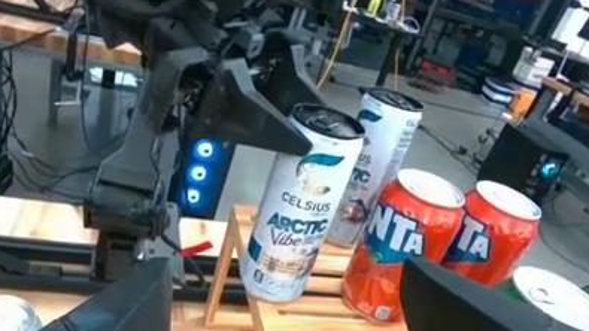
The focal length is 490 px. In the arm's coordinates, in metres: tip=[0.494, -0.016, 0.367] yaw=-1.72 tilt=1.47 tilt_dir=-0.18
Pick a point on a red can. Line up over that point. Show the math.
Red can: at (413, 224)
Where the gripper would land: below the picture
Gap right in the picture ≈ 0.131 m
Gap up in the picture ≈ 0.223 m
Picture right, in the arm's axes = (cos(yaw), sin(yaw)) = (cos(-1.72), sin(-1.72)) = (-0.149, -0.989)
Picture up, in the arm's axes = (-sin(yaw), cos(yaw)) = (0.989, -0.149)
Move = gap right · picture right + gap up · picture up = 0.131 · (-0.149, -0.989) + 0.223 · (0.989, -0.149) = (0.201, -0.163) m
Target = tip + move = (0.494, -0.016) + (0.201, -0.163) = (0.695, -0.179) m
Distance to move = √(0.201² + (-0.163)²) = 0.259 m
Already lined up (within 0.02 m)? 0.259 ≥ 0.02, so no
